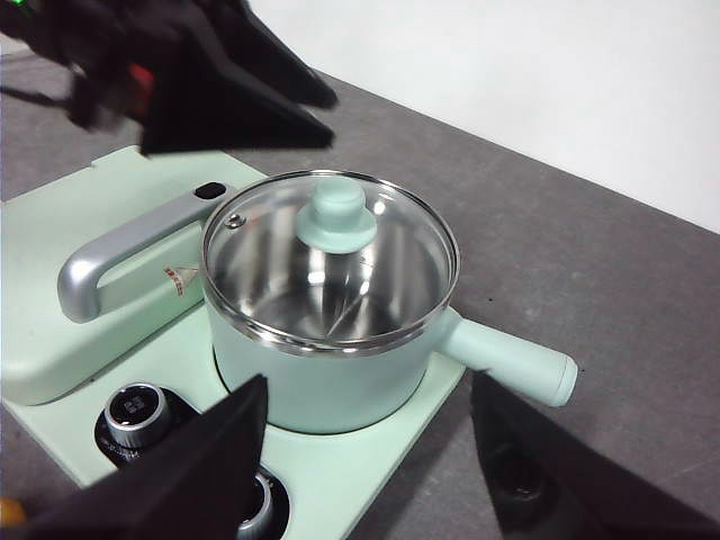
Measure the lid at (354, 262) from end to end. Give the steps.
Actual size ≈ 15.4 cm
Endpoints: (202, 260), (457, 264)
Size in the image = √((457 - 202)² + (264 - 260)²) = 255 px
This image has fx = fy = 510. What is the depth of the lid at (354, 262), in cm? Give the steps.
Depth = focal length · actual size / size in the image = 510 · 15.4 / 255 = 30.8 cm
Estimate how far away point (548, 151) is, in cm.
69.5
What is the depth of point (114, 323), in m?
0.325
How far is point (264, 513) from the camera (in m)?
0.263
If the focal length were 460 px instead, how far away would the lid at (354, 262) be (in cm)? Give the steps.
Depth = focal length · actual size / size in the image = 460 · 15.4 / 255 = 27.8 cm
